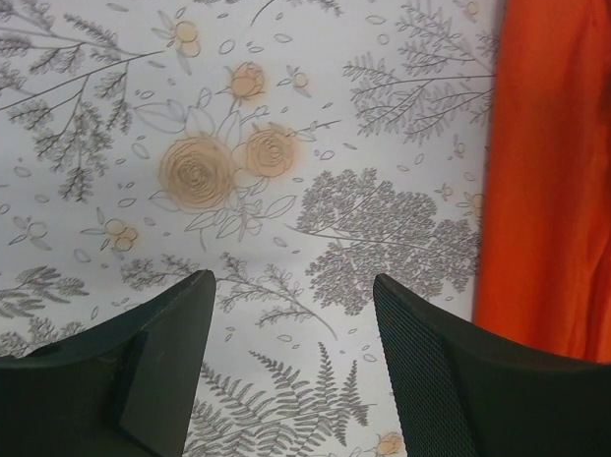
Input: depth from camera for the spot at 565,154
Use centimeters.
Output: 25.6cm.
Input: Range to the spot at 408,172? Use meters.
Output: 0.239m.
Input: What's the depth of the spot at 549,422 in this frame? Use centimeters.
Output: 5.1cm.
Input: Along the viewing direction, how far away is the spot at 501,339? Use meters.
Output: 0.084m.
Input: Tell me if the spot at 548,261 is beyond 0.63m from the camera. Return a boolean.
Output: False
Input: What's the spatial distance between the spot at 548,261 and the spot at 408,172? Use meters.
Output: 0.119m.
